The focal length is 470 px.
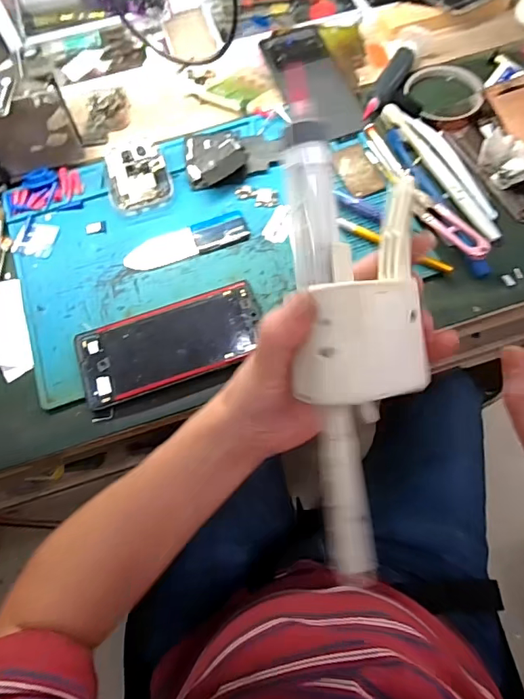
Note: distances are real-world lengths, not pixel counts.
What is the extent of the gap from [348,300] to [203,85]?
1.425ft

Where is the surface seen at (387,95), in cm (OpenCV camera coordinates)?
(13.4, -27.2, 50.4)

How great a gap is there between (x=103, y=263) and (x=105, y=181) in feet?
0.310

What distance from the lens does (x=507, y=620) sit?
0.963 meters

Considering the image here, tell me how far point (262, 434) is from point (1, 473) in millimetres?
246

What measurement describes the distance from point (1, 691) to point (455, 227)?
0.481 metres

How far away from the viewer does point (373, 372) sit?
0.752ft

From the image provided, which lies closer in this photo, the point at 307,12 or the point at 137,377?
the point at 137,377

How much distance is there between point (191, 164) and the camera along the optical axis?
0.485 meters

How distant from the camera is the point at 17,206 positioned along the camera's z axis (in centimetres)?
47.9

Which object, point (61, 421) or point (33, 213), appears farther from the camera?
point (33, 213)

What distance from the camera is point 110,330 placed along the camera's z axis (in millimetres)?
420

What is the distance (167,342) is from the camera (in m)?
0.411

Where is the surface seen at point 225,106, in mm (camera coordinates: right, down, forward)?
(-40, -266, 516)

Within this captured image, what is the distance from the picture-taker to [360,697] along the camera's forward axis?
32.4 centimetres

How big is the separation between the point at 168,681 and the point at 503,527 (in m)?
0.787

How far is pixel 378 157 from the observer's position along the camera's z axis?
1.587 ft

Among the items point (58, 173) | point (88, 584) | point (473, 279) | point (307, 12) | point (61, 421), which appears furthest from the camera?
point (307, 12)

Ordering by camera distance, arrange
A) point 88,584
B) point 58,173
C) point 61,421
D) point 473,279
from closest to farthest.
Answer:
point 88,584
point 61,421
point 473,279
point 58,173

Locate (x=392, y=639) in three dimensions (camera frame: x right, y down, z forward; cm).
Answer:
(10.6, 23.6, 38.3)

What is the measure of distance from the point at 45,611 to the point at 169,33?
62.0 cm

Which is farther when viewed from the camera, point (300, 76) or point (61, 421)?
point (300, 76)

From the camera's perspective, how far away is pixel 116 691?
1.998 ft
